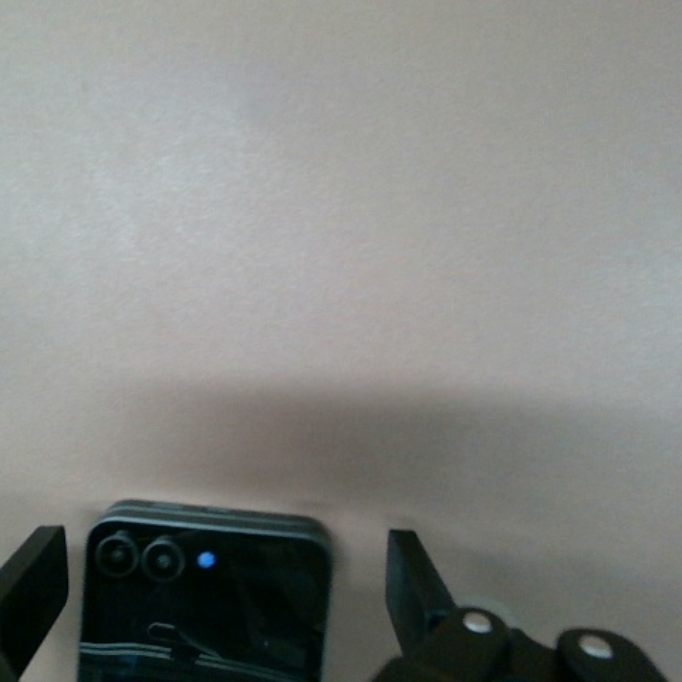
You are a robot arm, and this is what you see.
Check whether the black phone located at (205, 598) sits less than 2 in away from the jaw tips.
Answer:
yes
